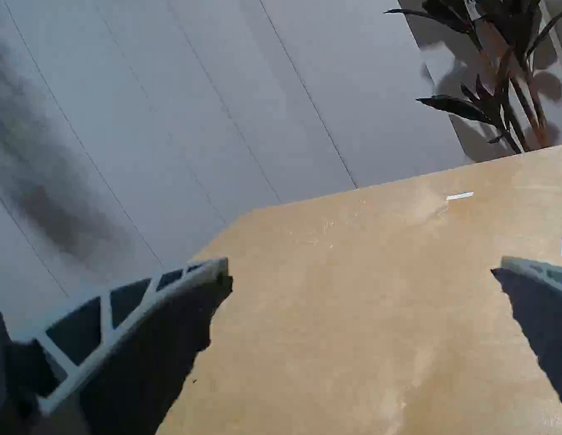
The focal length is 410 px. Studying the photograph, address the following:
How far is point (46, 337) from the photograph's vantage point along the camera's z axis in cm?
7.7

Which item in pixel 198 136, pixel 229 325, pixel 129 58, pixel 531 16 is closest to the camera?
pixel 229 325

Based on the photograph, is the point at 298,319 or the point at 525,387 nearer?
the point at 525,387

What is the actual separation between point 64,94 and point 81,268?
743 millimetres

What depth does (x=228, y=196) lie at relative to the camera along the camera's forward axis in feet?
7.65

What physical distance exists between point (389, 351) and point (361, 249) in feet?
0.74

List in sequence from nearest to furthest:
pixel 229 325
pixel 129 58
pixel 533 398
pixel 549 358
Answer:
pixel 549 358 < pixel 533 398 < pixel 229 325 < pixel 129 58

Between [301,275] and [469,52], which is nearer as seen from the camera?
[301,275]

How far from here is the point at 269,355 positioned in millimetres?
509

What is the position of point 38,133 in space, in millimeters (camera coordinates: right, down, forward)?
(-1009, -326, 1711)

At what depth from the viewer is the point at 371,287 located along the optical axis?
1.669 feet

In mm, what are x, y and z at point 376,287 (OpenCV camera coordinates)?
(113, 89, 499)

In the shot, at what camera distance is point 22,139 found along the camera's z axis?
1.67 meters

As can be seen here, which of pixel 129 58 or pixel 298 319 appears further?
pixel 129 58

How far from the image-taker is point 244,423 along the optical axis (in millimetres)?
428

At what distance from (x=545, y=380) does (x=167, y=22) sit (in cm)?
237.7

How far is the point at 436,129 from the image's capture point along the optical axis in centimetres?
185.9

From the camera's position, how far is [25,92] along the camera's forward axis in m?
1.68

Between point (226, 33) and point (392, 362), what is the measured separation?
2.08 m

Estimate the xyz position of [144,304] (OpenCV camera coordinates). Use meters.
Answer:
(-0.028, 0.018, 0.089)

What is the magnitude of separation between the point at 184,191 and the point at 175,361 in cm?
212.3

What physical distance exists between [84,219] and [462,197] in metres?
1.66

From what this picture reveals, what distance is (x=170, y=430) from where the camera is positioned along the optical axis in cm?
48.3
